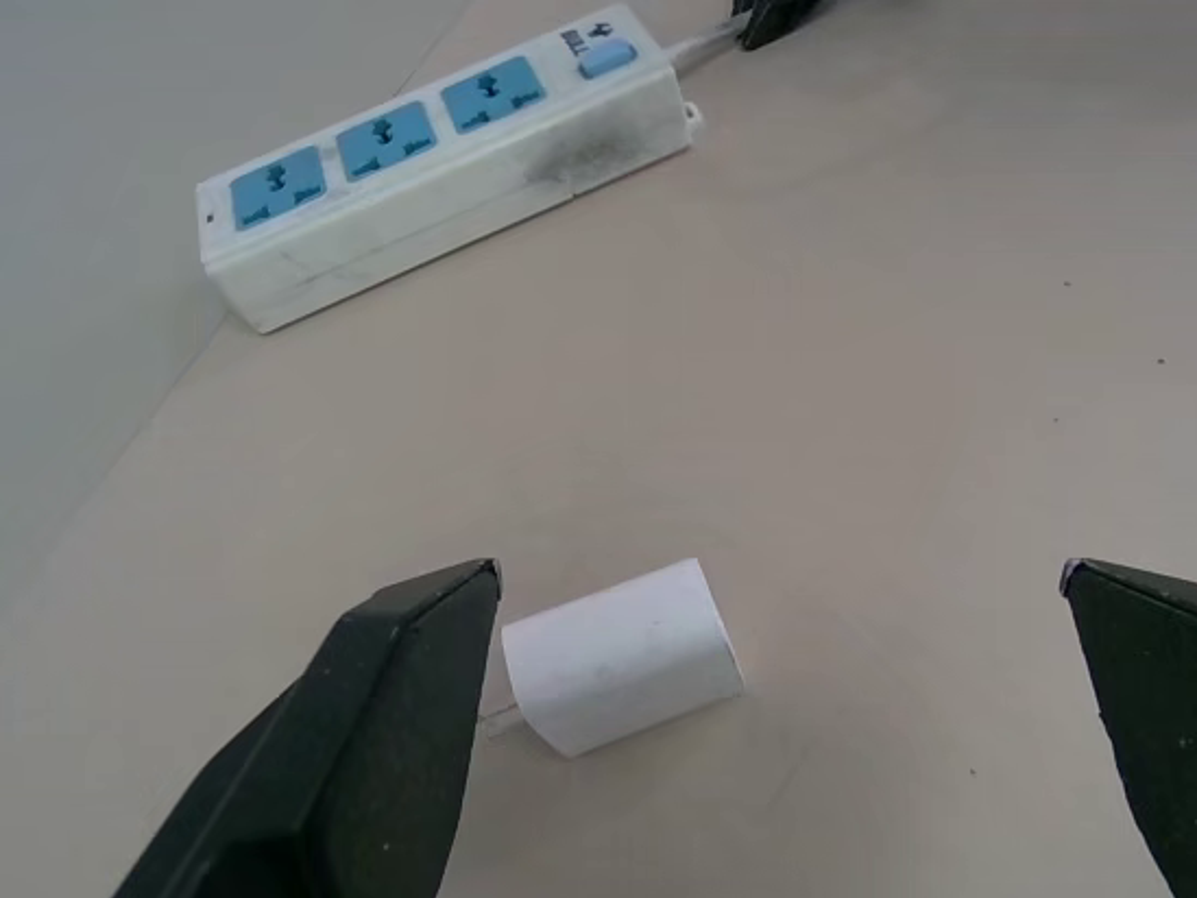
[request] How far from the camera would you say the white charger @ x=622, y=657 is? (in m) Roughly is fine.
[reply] Roughly 0.19 m.
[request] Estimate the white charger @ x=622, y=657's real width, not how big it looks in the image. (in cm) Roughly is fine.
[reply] About 5 cm, judging by the image.
